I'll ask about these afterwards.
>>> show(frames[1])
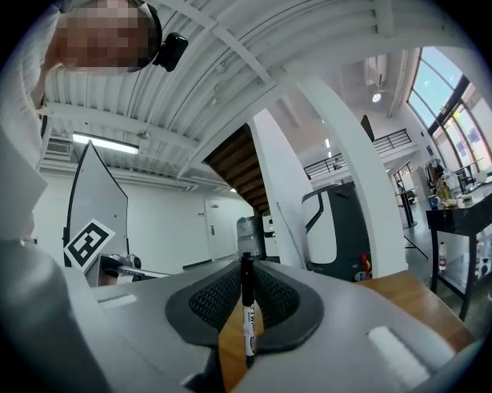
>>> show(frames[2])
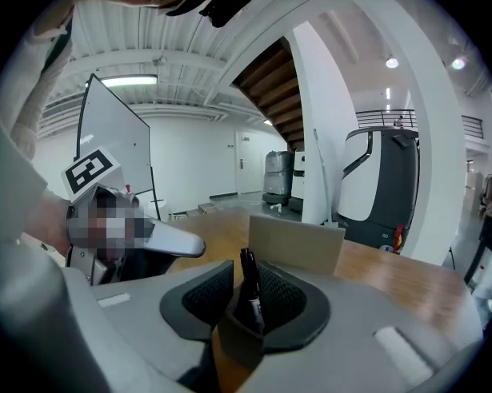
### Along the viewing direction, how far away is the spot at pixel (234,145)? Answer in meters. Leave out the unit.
3.35

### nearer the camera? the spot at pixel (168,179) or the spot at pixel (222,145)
spot at pixel (168,179)

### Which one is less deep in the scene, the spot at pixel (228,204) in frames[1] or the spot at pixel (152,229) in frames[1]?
spot at pixel (152,229) in frames[1]

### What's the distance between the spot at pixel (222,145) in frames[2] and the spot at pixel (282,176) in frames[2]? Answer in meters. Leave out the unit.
1.98

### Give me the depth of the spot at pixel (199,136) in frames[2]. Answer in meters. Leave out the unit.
2.84

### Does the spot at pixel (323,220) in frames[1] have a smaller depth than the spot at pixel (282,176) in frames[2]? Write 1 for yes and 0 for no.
1

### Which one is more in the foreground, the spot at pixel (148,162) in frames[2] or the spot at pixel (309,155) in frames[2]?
spot at pixel (309,155) in frames[2]

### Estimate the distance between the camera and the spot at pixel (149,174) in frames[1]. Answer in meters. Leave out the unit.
2.38

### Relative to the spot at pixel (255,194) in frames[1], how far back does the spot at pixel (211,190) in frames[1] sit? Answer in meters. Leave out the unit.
0.94

